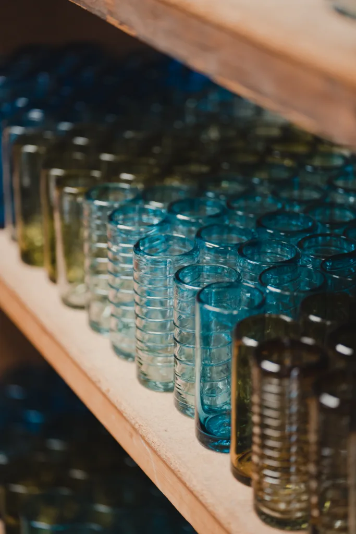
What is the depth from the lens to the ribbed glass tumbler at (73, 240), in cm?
158.9
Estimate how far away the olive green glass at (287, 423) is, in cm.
118.6
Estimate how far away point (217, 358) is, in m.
1.296
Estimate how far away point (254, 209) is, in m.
1.477
